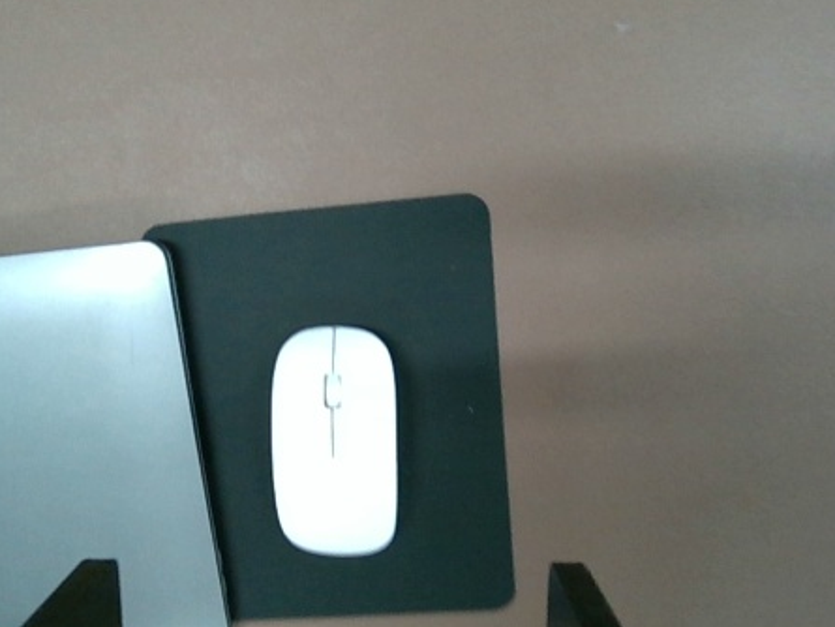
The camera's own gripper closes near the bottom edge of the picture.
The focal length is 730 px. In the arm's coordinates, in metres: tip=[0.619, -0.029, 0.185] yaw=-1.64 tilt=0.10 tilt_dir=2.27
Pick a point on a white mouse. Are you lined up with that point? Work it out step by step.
White mouse: at (333, 372)
Spot straight below the gripper: (385, 400)
Offset right in the image ≈ -0.024 m
Offset up in the image ≈ 0.013 m
Image right, in the arm's axes = (cos(yaw), sin(yaw)) = (cos(-1.64), sin(-1.64)) = (-0.069, -0.998)
Image up, in the arm's axes = (-sin(yaw), cos(yaw)) = (0.998, -0.069)
Move = offset right × image right + offset up × image up = -0.024 × (-0.069, -0.998) + 0.013 × (0.998, -0.069) = (0.015, 0.023) m
Goal = tip + move = (0.619, -0.029) + (0.015, 0.023) = (0.634, -0.006) m
Distance to move = √(0.015² + 0.023²) = 0.027 m
Lined up (within 0.02 m)? 0.027 ≥ 0.02, so no
